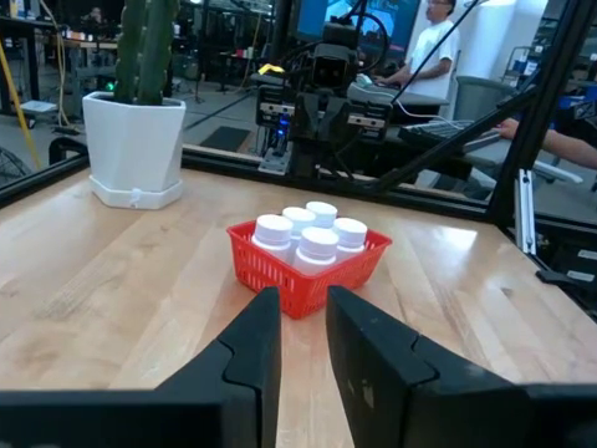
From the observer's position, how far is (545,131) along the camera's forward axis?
69.2 centimetres

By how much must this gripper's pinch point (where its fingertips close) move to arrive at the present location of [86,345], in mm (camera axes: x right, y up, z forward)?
(-166, -74, 188)

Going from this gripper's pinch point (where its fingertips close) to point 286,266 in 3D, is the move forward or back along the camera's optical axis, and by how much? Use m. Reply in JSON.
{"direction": "forward", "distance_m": 0.248}

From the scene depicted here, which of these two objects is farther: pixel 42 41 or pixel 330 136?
pixel 42 41

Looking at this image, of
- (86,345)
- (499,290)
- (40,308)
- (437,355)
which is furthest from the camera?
(499,290)

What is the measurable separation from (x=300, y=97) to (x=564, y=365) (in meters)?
0.415

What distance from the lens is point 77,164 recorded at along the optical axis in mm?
627

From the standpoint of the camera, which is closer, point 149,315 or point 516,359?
point 149,315

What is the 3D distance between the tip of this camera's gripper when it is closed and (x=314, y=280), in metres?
0.241

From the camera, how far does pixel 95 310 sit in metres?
0.336

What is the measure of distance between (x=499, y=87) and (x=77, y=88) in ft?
13.676

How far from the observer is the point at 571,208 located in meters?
3.602

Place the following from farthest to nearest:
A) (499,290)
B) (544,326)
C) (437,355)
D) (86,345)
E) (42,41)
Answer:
(42,41)
(499,290)
(544,326)
(86,345)
(437,355)

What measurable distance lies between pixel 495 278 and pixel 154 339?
0.441 meters

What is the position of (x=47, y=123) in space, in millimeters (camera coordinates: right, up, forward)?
(-2550, 1020, 3873)

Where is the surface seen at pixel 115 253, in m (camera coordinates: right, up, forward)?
(-0.203, -0.032, 0.427)

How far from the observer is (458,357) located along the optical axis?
68mm

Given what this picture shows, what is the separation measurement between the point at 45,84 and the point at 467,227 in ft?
16.123

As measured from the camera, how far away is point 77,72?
4.196 metres

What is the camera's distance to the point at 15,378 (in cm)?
25.7

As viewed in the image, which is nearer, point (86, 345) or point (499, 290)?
point (86, 345)

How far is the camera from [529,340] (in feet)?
1.397

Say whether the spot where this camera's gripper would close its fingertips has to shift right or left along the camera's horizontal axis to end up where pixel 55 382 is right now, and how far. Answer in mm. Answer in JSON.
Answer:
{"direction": "left", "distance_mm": 169}

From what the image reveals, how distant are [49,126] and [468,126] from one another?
4.234m

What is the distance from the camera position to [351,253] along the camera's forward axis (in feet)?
1.366

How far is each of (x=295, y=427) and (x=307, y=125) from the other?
39.2 cm

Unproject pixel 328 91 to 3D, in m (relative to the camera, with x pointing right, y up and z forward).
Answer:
(0.039, 0.178, 0.548)
